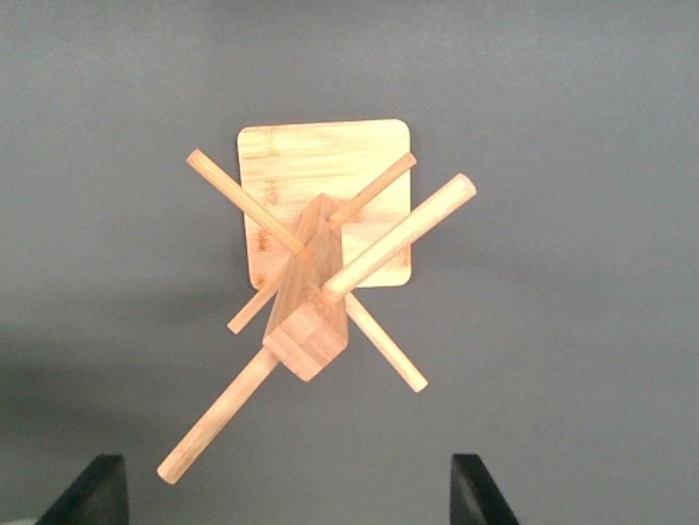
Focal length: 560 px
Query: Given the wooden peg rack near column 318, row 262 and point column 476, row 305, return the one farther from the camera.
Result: point column 476, row 305
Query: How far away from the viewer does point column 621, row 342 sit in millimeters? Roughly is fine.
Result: 595
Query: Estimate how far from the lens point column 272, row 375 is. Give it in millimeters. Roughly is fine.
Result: 591
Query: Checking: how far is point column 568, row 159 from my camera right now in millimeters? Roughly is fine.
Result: 550
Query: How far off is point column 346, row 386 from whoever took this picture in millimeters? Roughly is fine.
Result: 597
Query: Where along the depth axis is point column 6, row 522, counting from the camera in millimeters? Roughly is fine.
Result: 622
